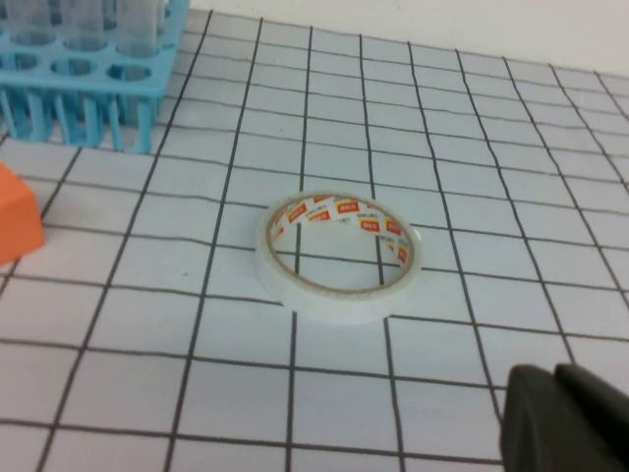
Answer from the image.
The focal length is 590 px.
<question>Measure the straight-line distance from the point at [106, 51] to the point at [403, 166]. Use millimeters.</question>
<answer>206 mm</answer>
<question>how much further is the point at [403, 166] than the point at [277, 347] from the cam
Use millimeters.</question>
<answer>128 mm</answer>
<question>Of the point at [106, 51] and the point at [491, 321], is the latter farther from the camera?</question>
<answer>no</answer>
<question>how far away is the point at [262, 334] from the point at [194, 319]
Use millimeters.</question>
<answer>34 mm</answer>
